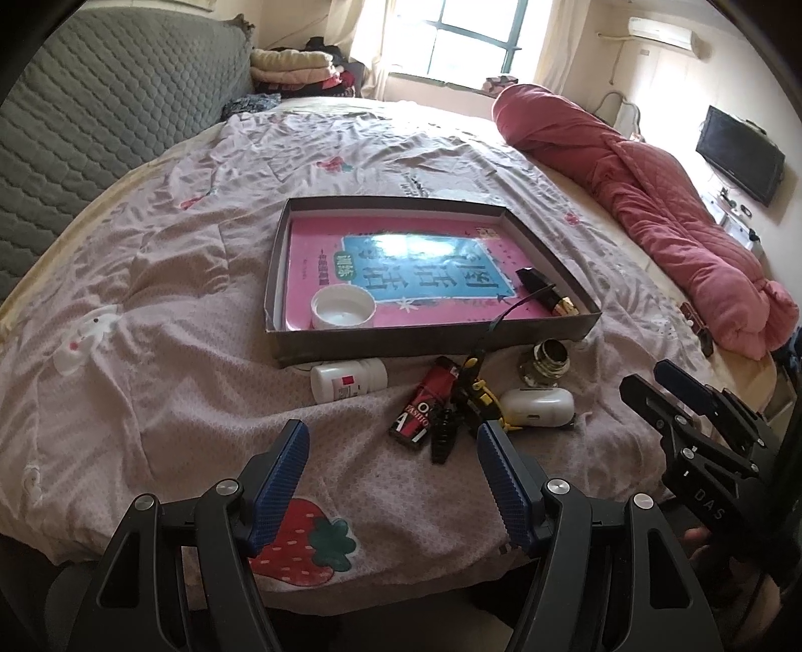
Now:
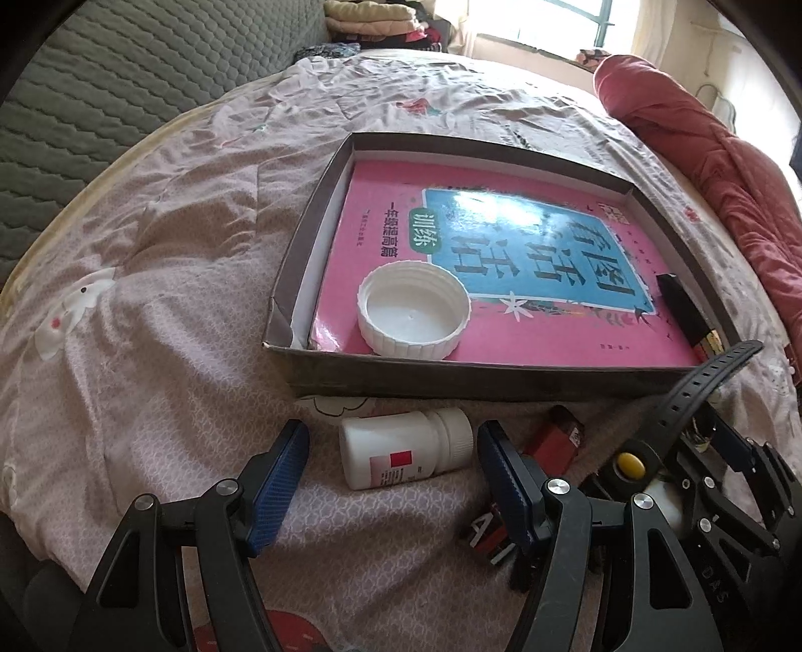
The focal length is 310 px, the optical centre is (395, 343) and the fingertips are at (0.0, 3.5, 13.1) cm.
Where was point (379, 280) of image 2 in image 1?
[321, 297]
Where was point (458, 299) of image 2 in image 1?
[369, 304]
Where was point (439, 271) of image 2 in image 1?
[357, 289]
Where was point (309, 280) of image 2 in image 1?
[277, 301]
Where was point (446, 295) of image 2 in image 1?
[361, 302]
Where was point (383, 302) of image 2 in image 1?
[326, 308]
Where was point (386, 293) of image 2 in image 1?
[327, 303]
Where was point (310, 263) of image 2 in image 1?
[276, 292]
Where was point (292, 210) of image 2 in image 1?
[255, 259]
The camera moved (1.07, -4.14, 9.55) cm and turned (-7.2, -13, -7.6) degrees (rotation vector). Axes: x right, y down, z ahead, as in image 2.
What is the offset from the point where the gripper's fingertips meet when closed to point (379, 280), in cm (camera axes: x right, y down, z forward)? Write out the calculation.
Same point in image 1: (321, 297)
Lens distortion: too large to triangulate
Estimated depth ≈ 14.1 cm
Right of the camera = (x - centre x) × depth / focal length = (379 - 395) × 14.1 / 310 = -0.7 cm
Down from the camera = (y - centre y) × depth / focal length = (280 - 343) × 14.1 / 310 = -2.9 cm
From the fingertips = (right, down, depth) - fingertips = (-0.7, -2.9, 14.1) - (0.0, 3.5, 13.1) = (-0.7, -6.4, 1.0) cm
Between the fingers? no
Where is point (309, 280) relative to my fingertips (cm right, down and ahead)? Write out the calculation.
Same point in image 1: (277, 301)
Lens distortion: too large to triangulate
Estimated depth ≈ 15.0 cm
Right of the camera ≈ -4.4 cm
Down from the camera ≈ -3.2 cm
From the fingertips = (right, down, depth) - fingertips = (-4.4, -3.2, 15.0) - (0.0, 3.5, 13.1) = (-4.4, -6.7, 1.9) cm
Between the fingers? no
